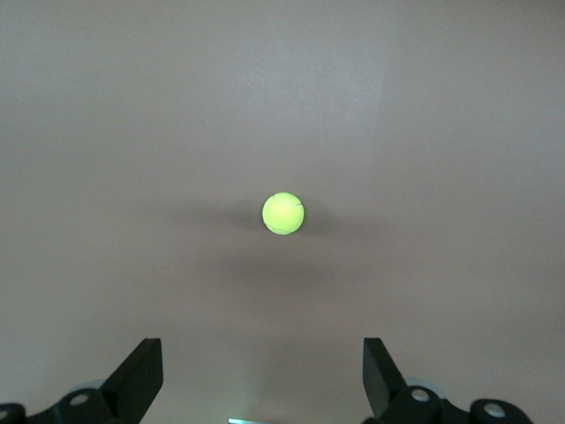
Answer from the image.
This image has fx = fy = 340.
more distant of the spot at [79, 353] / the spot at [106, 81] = The spot at [79, 353]
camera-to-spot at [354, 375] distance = 639 mm
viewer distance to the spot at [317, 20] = 511 mm
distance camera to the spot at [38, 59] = 536 mm
